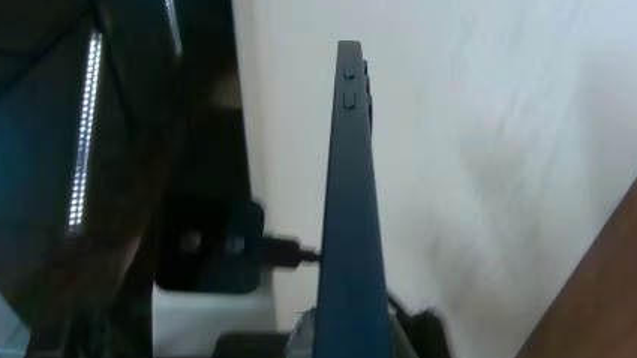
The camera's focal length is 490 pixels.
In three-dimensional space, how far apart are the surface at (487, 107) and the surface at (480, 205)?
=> 5.1 in
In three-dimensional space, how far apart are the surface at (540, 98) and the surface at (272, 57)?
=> 9.1 in
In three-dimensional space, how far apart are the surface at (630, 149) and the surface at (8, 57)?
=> 37.3 in
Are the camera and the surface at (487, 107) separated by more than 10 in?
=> yes
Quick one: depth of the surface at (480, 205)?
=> 19.9 in
